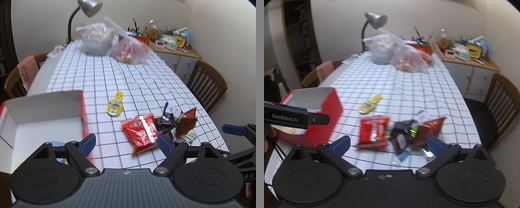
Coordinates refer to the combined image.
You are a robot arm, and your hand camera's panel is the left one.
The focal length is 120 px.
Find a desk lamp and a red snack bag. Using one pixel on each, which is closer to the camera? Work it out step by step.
Desk lamp: at (89, 8), depth ≈ 52.1 cm
Red snack bag: at (141, 129), depth ≈ 31.5 cm
Comparison: 31.5 < 52.1
Closer: red snack bag
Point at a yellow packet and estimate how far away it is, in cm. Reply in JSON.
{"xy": [115, 106], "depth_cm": 40.2}
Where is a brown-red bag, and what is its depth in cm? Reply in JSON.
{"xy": [186, 122], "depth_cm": 32.3}
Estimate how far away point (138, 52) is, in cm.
61.3
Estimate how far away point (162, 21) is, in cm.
93.7
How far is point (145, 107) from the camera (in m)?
0.43
